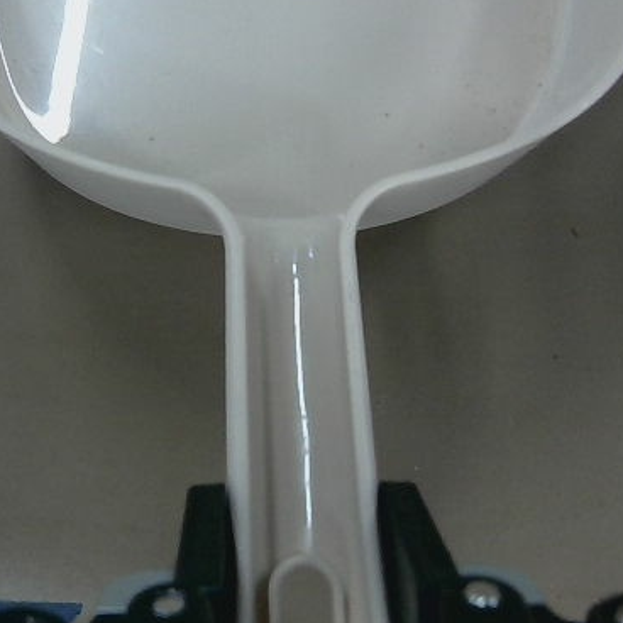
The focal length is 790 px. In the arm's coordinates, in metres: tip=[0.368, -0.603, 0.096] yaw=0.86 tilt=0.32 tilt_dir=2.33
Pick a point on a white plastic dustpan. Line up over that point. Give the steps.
White plastic dustpan: pixel (278, 49)
Spot straight below the gripper: (300, 532)
Offset right in the picture ~ 0.005 m, ignoring height (the point only appears left of the landing spot because of the viewpoint)
Offset up in the picture ~ 0.144 m
Picture right, in the arm's axes = (cos(yaw), sin(yaw)) = (cos(0.86), sin(0.86)) = (0.652, 0.758)
Picture up, in the arm's axes = (-sin(yaw), cos(yaw)) = (-0.758, 0.652)
Move = offset right * picture right + offset up * picture up = 0.005 * (0.652, 0.758) + 0.144 * (-0.758, 0.652) = (-0.106, 0.098) m
New position = tip + move = (0.368, -0.603) + (-0.106, 0.098) = (0.262, -0.505) m
Length of the move = sqrt((-0.106)**2 + 0.098**2) = 0.144 m
Already lined up (within 0.02 m)? 0.144 >= 0.02, so no
